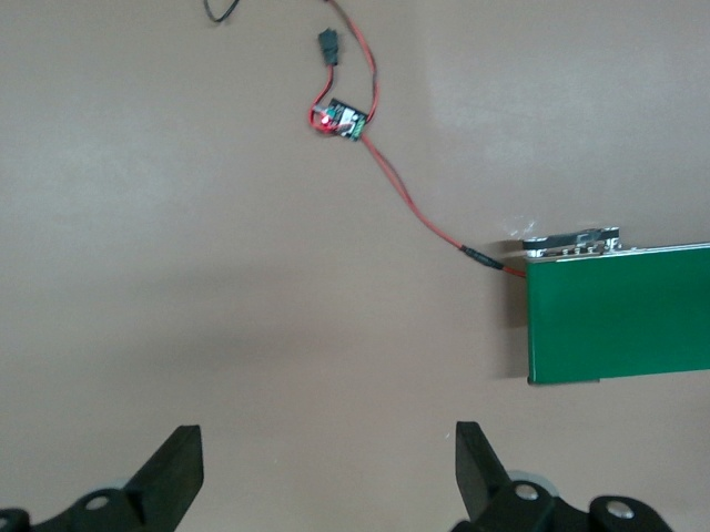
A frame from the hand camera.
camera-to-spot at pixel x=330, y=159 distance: 53.8 centimeters
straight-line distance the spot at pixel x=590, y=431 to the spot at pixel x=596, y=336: 18.6 centimeters
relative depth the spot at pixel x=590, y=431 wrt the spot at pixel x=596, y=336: 9.9 centimeters
